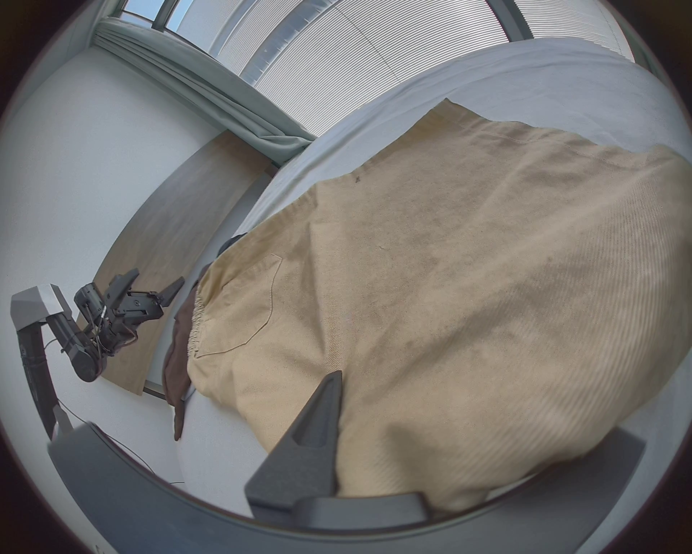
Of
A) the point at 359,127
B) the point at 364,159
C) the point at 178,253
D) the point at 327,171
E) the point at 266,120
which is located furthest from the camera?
the point at 266,120

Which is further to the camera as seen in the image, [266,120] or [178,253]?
[266,120]

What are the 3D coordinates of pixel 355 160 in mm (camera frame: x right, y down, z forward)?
(17, -192, 277)

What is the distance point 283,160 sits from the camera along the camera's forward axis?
103.9 centimetres

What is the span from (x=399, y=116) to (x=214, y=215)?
37.36 inches

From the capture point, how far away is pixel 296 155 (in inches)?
38.80

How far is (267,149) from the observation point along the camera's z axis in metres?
0.943

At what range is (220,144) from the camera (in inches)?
33.84

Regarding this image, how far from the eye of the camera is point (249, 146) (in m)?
1.004

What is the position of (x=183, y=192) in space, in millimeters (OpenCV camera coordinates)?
(-812, -429, 710)

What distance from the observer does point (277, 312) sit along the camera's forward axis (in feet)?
0.636

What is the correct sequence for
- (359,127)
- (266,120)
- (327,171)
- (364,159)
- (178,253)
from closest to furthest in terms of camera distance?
1. (364,159)
2. (327,171)
3. (359,127)
4. (178,253)
5. (266,120)

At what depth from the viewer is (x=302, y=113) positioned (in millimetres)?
860

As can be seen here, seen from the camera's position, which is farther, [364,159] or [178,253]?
[178,253]

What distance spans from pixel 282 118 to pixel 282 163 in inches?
11.42

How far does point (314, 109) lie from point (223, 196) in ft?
2.333

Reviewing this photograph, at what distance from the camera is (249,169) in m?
0.991

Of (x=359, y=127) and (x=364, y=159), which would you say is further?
(x=359, y=127)

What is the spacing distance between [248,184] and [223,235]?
36.8cm

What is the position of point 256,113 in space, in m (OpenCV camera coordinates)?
(-0.509, -0.939, 0.797)

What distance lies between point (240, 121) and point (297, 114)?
342 mm

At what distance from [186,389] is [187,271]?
25.14 inches

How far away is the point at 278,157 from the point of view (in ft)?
3.325
